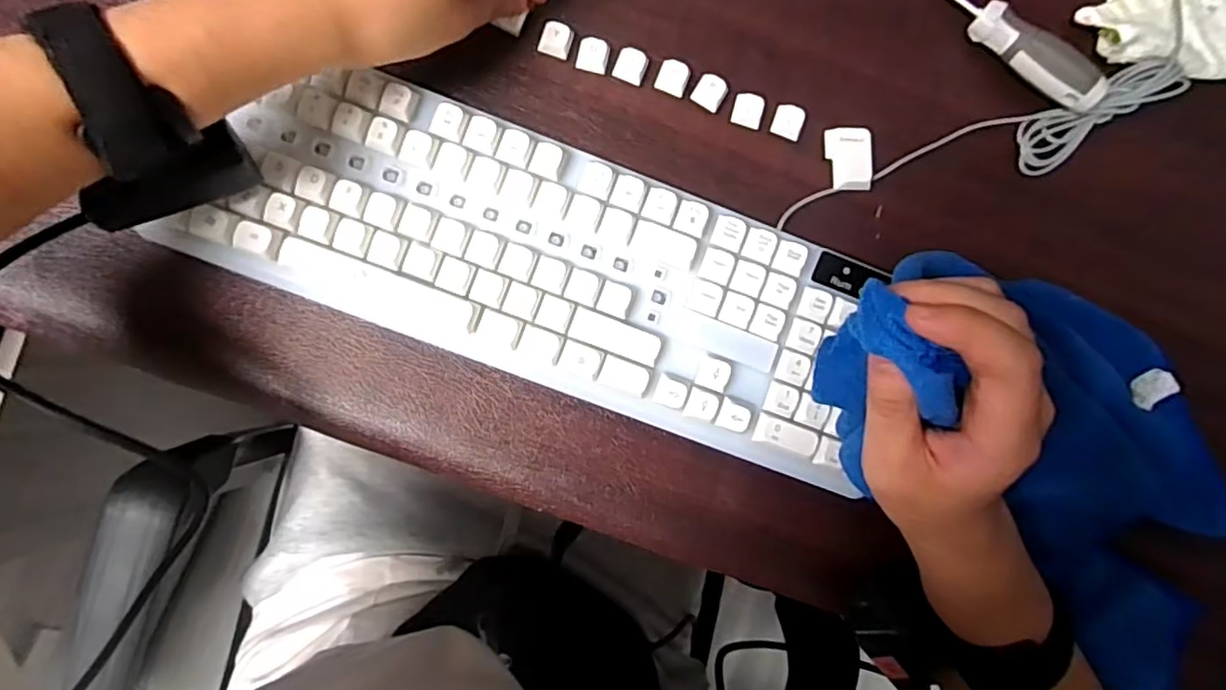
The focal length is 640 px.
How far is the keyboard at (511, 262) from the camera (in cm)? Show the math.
Edge pixels: (140, 228), (858, 494)
Real span ≈ 42.7 cm
Span in pixels = sqrt((858 - 140)^2 + (494 - 228)^2) = 766 px
Distance = focal length * real span / span in pixels = 640 * 42.7 / 766 = 35.7 cm
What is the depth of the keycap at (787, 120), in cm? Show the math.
Edge pixels: (793, 105), (782, 137)
Real span ≈ 2.0 cm
Span in pixels = sqrt((793 - 782)^2 + (137 - 105)^2) = 34 px
Distance = focal length * real span / span in pixels = 640 * 2.0 / 34 = 37.6 cm
